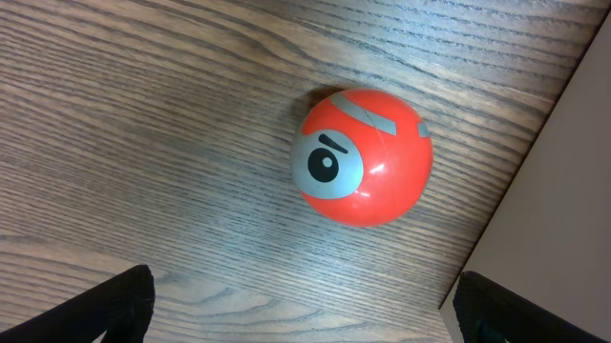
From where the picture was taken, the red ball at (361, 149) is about 10.7 centimeters away.
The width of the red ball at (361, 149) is 5.3 centimeters.
